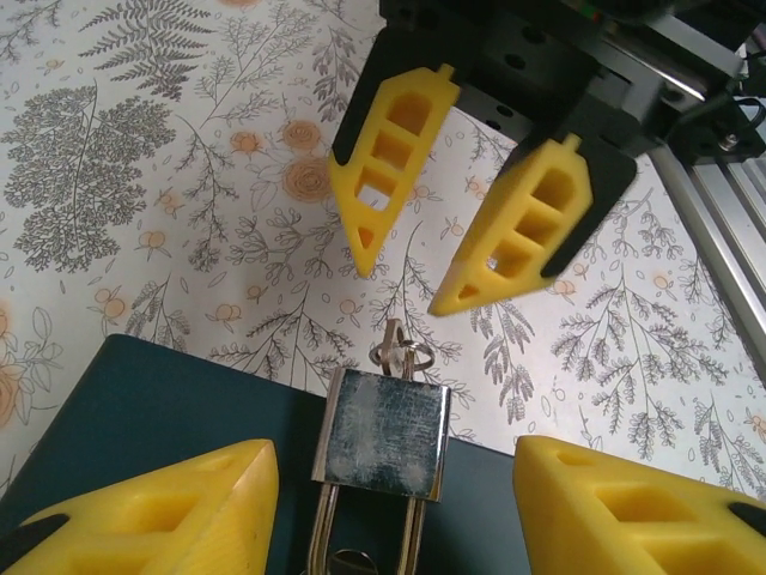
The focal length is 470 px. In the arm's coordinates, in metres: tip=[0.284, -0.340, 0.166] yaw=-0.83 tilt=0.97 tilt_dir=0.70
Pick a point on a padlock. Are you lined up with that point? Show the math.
Padlock: at (384, 434)
Spot straight below the gripper: (393, 465)
Offset right in the image ~ -0.002 m
Offset up in the image ~ 0.007 m
Image right, in the arm's axes = (cos(yaw), sin(yaw)) = (cos(-0.83), sin(-0.83)) = (0.675, -0.738)
Image up, in the arm's axes = (-sin(yaw), cos(yaw)) = (0.738, 0.675)
Move = offset right * image right + offset up * image up = -0.002 * (0.675, -0.738) + 0.007 * (0.738, 0.675) = (0.004, 0.006) m
Goal = tip + move = (0.284, -0.340) + (0.004, 0.006) = (0.288, -0.334) m
Distance to move = sqrt(0.004**2 + 0.006**2) = 0.007 m
Lined up (within 0.02 m)? 0.007 < 0.02, so yes
